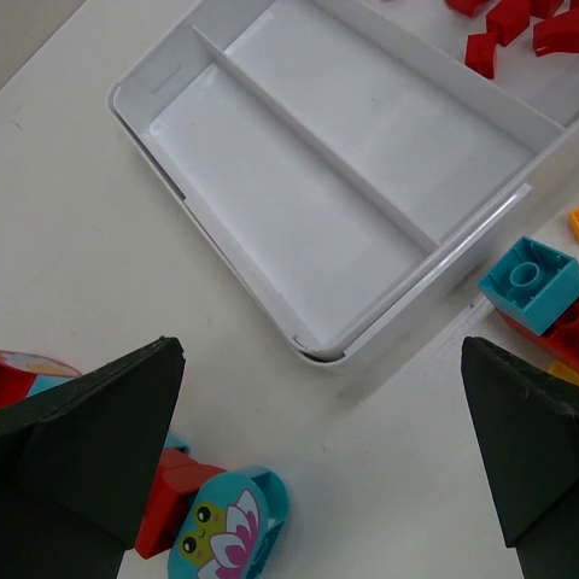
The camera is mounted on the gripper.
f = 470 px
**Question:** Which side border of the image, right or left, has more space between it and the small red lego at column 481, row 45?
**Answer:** left

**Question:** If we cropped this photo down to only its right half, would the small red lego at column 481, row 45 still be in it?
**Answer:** yes

